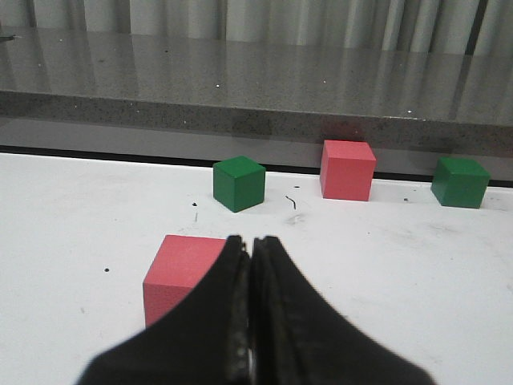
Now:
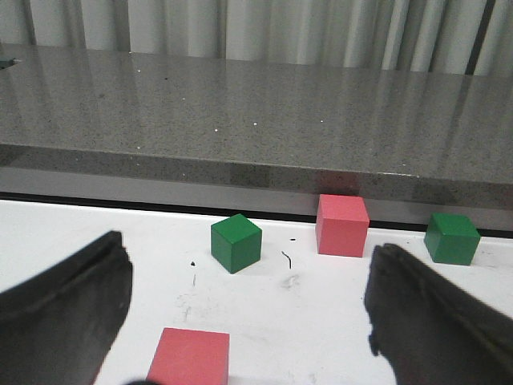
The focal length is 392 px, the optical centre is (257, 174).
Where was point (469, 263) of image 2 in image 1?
[478, 206]
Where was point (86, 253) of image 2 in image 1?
on the gripper
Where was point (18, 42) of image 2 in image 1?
[19, 25]
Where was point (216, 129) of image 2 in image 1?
[218, 85]
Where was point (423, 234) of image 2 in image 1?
[430, 184]
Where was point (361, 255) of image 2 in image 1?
[367, 198]
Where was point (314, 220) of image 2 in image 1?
[318, 170]
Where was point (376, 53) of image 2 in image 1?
[376, 34]
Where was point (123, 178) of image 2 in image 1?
[122, 127]
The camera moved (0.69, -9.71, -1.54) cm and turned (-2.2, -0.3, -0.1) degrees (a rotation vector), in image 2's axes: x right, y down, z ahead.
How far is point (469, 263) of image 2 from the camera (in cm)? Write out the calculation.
In image 1: (478, 206)
Lens distortion: small
Without the rotation = (478, 206) rotated by (2.2, 0.3, 0.1) degrees = (480, 191)
Parallax in y = 191 - 263 = -72 px
Pixels from centre = 191 - 174 = 17 px
Depth = (focal length * move down - pixels from centre * move ahead) / parallax = (392 * (-9.71) - 17 * (-1.54)) / (-72) = (-3806.32 - (-26.18)) / (-72) = -3780.14 / (-72) = 52.5 cm
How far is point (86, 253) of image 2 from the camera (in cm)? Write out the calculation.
In image 1: it moves with the camera, so can't triangulate
Depth ~ 9.1 cm
